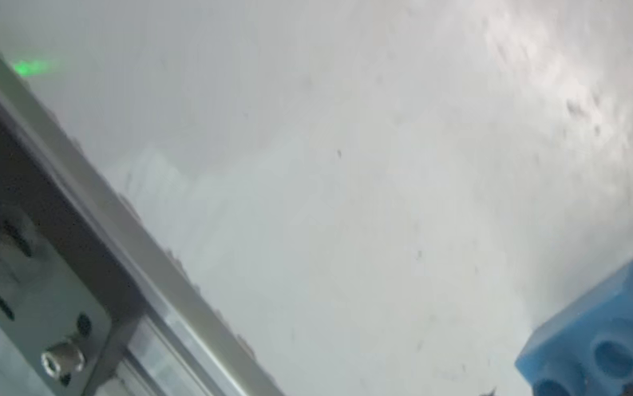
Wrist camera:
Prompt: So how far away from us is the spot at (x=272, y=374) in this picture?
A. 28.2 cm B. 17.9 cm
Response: B.

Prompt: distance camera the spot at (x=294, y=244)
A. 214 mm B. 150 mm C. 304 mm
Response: B.

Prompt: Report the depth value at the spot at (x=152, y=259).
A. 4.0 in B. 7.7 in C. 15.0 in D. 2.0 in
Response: B.

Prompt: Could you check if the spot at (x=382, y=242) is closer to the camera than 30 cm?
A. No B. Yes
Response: B.

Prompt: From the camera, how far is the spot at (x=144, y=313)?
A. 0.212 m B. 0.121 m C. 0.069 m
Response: A.

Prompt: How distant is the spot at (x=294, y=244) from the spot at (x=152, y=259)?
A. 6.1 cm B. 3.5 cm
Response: A.

